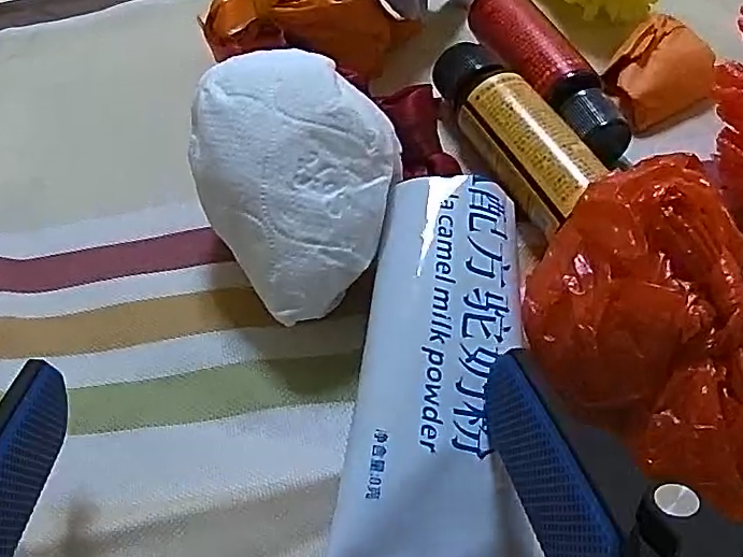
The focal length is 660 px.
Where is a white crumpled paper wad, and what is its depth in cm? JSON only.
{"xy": [293, 181], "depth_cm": 13.0}
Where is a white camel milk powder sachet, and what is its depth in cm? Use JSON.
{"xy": [430, 402], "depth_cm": 11.0}
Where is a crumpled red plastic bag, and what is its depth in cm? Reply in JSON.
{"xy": [675, 326], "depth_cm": 10.0}
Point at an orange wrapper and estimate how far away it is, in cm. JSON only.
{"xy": [320, 1], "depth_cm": 18.1}
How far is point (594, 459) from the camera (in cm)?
8.1
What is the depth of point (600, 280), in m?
0.112
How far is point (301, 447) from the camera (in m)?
0.127
